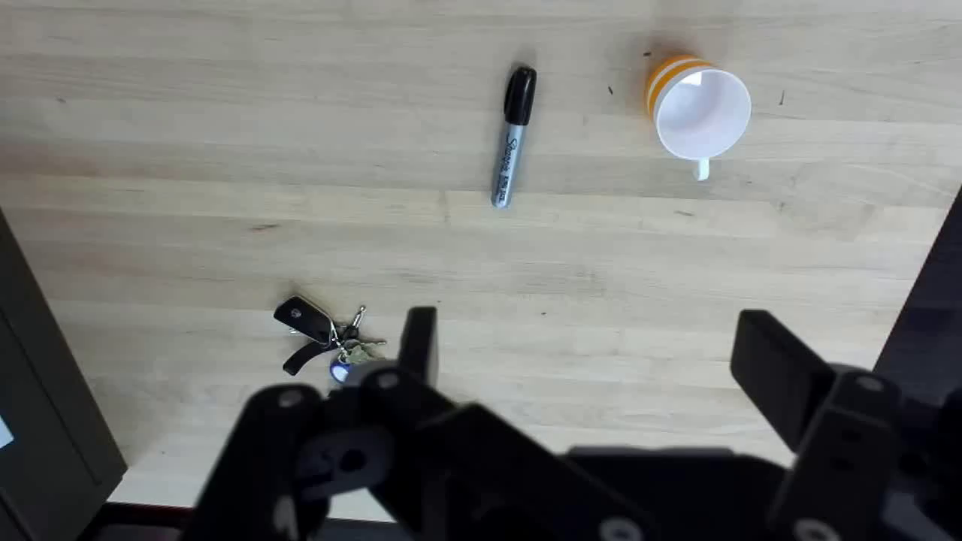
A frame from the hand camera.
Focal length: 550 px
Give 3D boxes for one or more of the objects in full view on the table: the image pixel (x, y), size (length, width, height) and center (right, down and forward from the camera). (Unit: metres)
black and gray marker: [518, 104]; [0.137, 0.024, 0.022]; [0.030, -0.127, 0.537] m
orange striped mug: [698, 110]; [0.084, 0.075, 0.079]; [0.181, -0.144, 0.480] m

